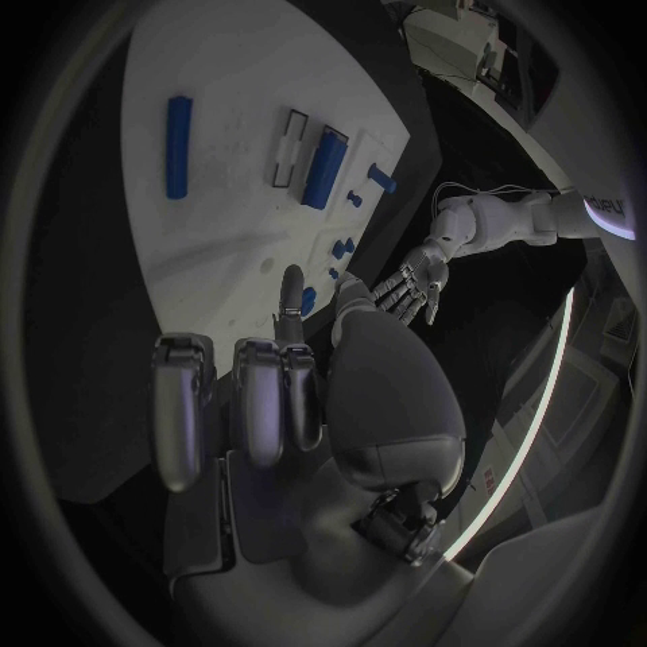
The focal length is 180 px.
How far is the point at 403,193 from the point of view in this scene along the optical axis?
403mm

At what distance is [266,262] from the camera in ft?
0.643

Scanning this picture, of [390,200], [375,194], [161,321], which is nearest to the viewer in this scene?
[161,321]

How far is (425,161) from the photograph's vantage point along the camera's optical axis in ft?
1.205

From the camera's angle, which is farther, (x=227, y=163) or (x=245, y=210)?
(x=245, y=210)

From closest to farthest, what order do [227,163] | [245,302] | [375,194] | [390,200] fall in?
[227,163] < [245,302] < [375,194] < [390,200]

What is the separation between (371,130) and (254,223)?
0.587 feet

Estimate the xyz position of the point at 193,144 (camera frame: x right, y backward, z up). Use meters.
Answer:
(-0.080, -0.077, 0.091)

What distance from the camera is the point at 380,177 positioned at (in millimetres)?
217

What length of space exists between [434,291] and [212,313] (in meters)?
0.340

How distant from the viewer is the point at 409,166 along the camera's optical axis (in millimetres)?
324

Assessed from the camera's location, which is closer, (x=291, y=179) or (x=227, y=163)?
(x=227, y=163)

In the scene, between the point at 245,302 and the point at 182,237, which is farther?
the point at 245,302

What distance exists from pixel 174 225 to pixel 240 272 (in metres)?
0.080

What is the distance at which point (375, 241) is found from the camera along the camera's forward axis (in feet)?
1.548

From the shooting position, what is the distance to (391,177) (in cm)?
30.3

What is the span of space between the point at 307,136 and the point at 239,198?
2.92 inches

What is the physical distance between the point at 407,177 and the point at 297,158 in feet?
1.192

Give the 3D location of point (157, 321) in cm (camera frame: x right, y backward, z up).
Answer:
(-15.3, -13.0, 0.1)

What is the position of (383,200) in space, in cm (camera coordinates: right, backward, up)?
(13.9, -34.4, 21.2)

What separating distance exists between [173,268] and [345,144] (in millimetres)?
175

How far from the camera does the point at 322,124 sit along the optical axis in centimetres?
12.8

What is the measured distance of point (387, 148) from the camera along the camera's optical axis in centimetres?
22.5
